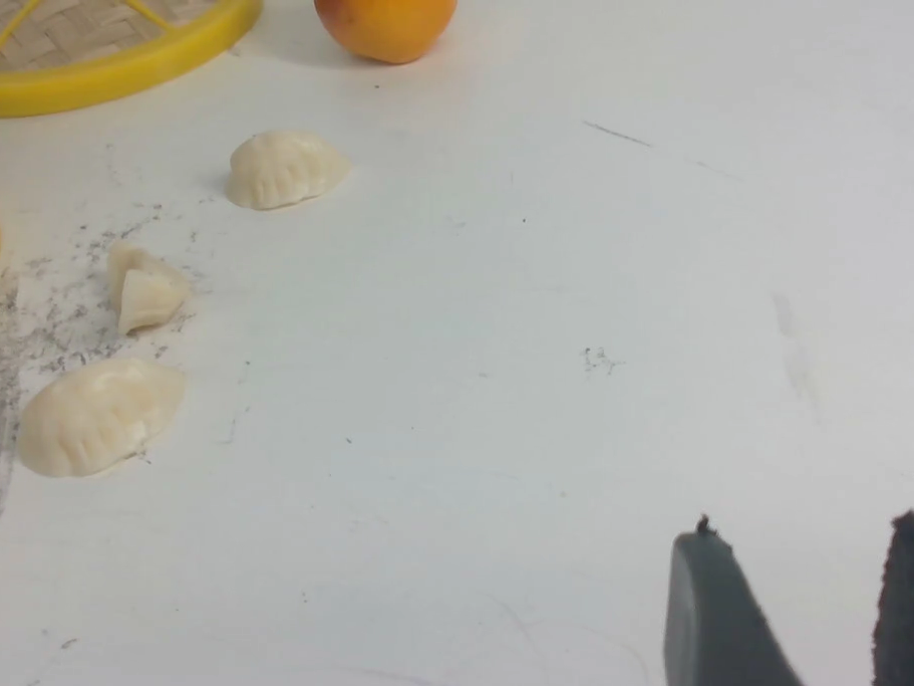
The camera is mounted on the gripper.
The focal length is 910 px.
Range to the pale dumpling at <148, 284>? The pale dumpling at <148, 284> sits 32.9 centimeters from the camera.
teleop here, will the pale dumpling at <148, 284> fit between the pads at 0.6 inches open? no
